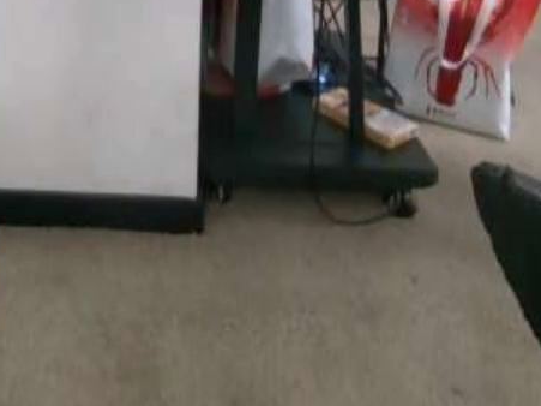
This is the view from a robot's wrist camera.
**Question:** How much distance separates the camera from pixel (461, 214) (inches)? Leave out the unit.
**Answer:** 43.2

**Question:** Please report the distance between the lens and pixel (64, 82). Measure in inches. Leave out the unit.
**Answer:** 32.6

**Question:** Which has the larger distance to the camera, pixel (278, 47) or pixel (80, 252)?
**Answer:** pixel (278, 47)

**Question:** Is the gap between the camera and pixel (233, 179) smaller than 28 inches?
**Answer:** no

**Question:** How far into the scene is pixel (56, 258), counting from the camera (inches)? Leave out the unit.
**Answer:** 33.4

